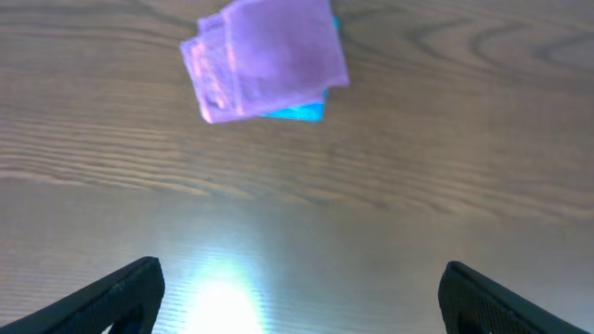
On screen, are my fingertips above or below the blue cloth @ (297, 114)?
In the picture, the fingertips are below the blue cloth @ (297, 114).
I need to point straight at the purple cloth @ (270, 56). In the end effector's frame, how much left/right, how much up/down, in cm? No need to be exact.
Move 3 centimetres left and 4 centimetres up.
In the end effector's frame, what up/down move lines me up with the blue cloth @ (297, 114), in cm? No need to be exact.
You'd move 4 centimetres down.
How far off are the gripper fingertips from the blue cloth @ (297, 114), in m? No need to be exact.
0.32 metres.
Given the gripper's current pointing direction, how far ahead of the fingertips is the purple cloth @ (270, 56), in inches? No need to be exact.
Roughly 11 inches ahead of the tips.
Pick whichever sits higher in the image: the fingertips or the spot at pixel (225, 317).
The fingertips are higher in the image.
